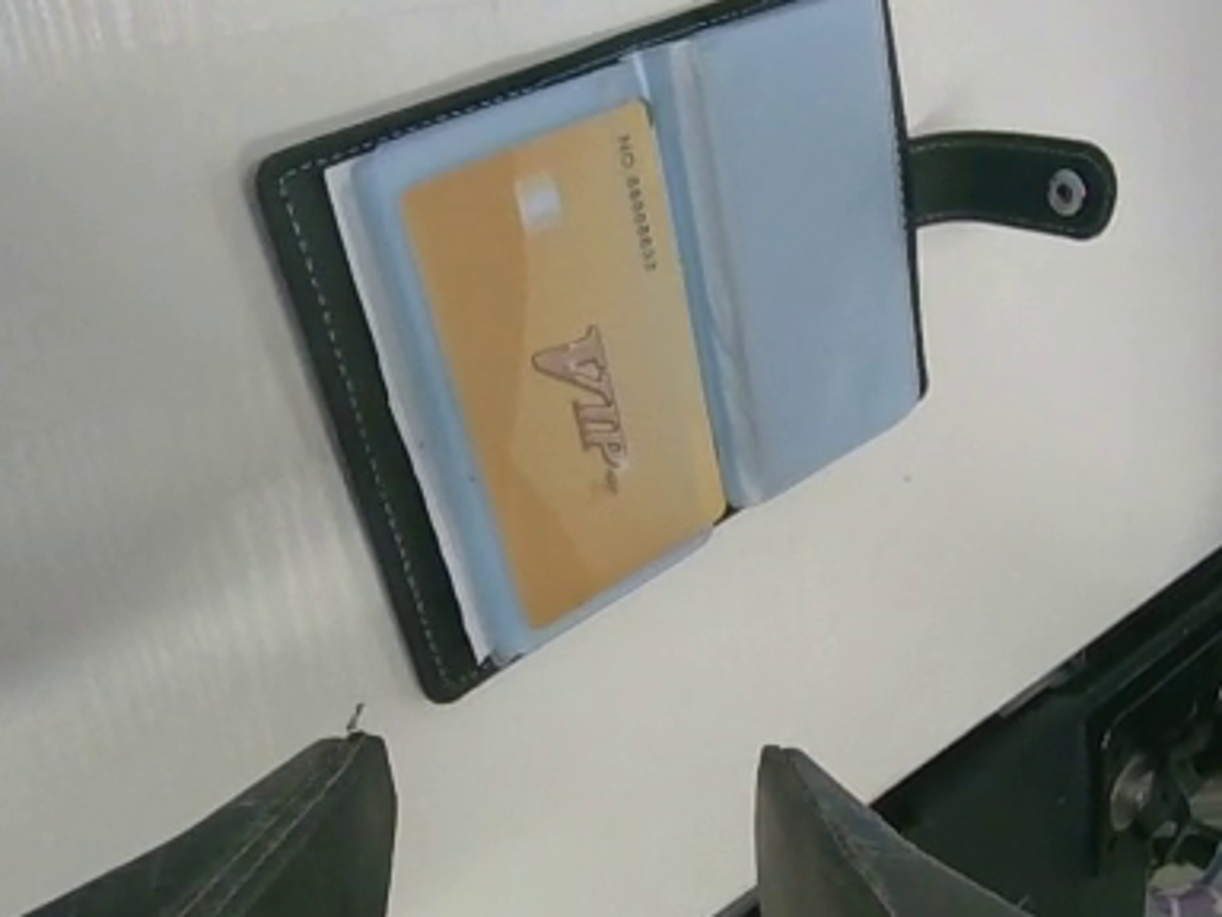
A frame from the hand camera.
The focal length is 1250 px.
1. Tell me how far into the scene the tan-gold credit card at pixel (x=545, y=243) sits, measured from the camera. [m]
0.218
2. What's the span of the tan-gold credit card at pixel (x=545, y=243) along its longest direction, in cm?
8.3
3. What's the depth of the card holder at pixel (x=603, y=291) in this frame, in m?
0.229
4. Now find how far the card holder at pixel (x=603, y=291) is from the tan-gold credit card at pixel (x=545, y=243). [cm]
1.6
